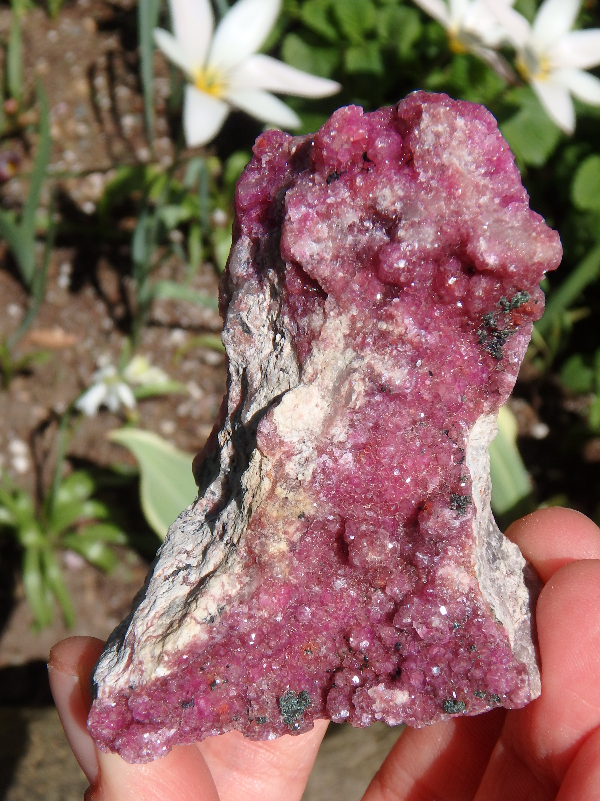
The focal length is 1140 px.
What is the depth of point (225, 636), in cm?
26.5
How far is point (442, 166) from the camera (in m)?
0.253
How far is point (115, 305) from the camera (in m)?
0.498
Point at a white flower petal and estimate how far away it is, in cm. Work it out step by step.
Pixel: (281, 78)
Edge pixels: (235, 70), (339, 90)
Size in the image = √((339 - 235)² + (90 - 70)²) = 106 px
Physical size ≈ 3.5 cm
Depth = focal length × physical size / size in the image = 1140 × 3.5 / 106 = 37.6 cm
